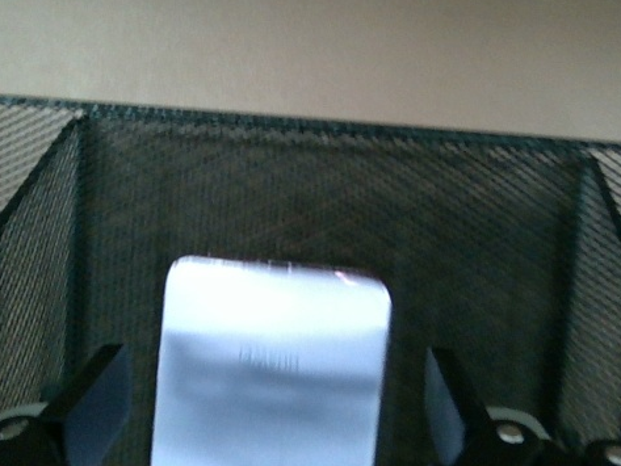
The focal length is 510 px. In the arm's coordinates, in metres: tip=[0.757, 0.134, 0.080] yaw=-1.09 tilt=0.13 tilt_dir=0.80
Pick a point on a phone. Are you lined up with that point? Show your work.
Phone: pixel (273, 353)
Spot straight below the gripper: (282, 360)
Gap right in the picture ≈ -0.002 m
Gap up in the picture ≈ 0.003 m
Picture right, in the arm's axes = (cos(yaw), sin(yaw)) = (cos(-1.09), sin(-1.09)) = (0.462, -0.887)
Picture up, in the arm's axes = (-sin(yaw), cos(yaw)) = (0.887, 0.462)
Move = gap right × picture right + gap up × picture up = -0.002 × (0.462, -0.887) + 0.003 × (0.887, 0.462) = (0.002, 0.003) m
New position = tip + move = (0.757, 0.134) + (0.002, 0.003) = (0.759, 0.137) m
Length of the move = √(0.002² + 0.003²) = 0.004 m
Lined up (within 0.02 m)? 0.004 < 0.02, so yes
